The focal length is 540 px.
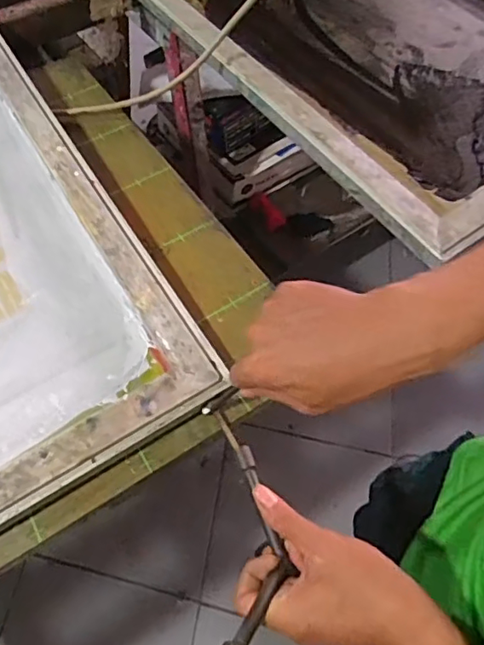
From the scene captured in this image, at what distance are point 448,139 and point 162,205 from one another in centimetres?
37.6

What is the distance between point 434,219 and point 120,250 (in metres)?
0.339

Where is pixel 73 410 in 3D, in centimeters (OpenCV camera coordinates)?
(-15.7, 7.9, 50.1)

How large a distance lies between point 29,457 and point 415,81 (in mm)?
687

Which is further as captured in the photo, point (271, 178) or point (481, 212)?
point (271, 178)

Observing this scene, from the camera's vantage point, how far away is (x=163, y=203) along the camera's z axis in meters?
0.635

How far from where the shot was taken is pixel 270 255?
5.151ft

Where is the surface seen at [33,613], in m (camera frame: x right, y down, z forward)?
(-0.483, 0.655, 1.296)

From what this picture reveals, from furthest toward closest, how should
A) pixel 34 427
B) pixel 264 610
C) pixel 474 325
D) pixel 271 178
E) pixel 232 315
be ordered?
pixel 271 178
pixel 232 315
pixel 34 427
pixel 264 610
pixel 474 325

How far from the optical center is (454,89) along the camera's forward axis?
2.480 feet

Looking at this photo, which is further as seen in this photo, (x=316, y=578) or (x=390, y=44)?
(x=390, y=44)

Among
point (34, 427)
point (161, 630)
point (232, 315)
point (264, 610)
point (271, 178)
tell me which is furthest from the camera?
point (271, 178)

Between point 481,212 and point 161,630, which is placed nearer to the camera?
point 481,212

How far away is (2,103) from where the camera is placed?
0.657 m

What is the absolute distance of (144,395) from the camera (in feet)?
1.594

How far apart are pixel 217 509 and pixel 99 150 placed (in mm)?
975

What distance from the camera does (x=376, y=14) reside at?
0.818 m

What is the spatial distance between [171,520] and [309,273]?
2.443 ft

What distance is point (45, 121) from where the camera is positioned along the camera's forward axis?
621mm

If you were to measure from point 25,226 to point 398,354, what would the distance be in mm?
425

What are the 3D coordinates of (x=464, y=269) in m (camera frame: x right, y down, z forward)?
(0.144, -0.038, 0.380)

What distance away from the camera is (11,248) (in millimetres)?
568

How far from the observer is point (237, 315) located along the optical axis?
56.4 cm
